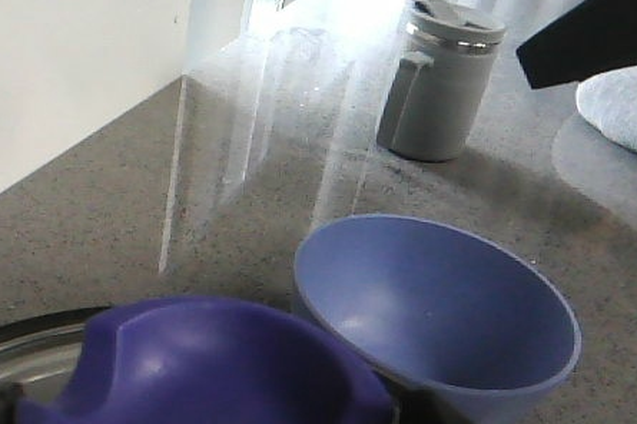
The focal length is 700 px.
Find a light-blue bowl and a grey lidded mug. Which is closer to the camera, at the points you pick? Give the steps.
Light-blue bowl: pixel (433, 301), depth ≈ 44.3 cm
Grey lidded mug: pixel (441, 76), depth ≈ 61.1 cm
Depths: 44.3 < 61.1
Closer: light-blue bowl
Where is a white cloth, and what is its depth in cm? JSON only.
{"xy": [631, 106], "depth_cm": 71.9}
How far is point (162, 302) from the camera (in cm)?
13.4
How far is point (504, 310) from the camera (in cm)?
41.2
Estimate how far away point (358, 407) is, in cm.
11.9
